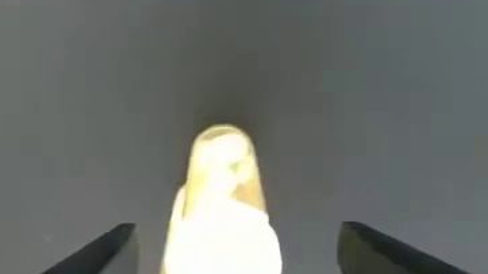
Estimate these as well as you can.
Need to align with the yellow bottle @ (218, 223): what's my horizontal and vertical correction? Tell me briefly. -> 0.2 in left and 0.2 in up, then it's aligned.
